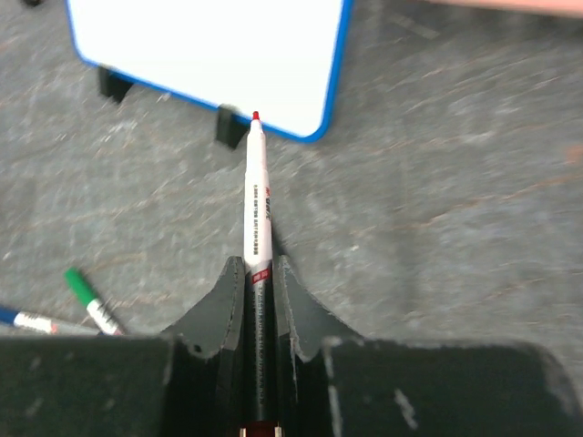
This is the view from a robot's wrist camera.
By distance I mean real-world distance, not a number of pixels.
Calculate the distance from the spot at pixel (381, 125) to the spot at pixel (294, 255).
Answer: 11.9 cm
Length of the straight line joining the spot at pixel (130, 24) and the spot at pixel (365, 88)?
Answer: 20.9 cm
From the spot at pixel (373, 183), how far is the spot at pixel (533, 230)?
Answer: 10.4 cm
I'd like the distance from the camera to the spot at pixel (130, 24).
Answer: 33.1 cm
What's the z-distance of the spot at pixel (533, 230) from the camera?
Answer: 25.3 cm
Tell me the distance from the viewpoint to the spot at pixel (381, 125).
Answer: 30.4 cm
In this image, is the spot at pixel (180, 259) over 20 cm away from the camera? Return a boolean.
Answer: true
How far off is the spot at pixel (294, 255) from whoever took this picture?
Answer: 28.9 cm
